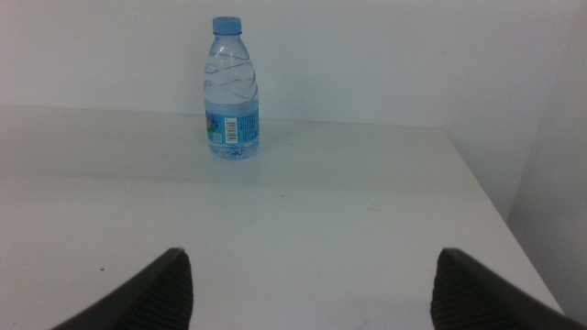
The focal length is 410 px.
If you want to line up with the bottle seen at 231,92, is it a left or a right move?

Going by the photo, left.

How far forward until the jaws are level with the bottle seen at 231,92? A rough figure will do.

Around 38 centimeters forward.

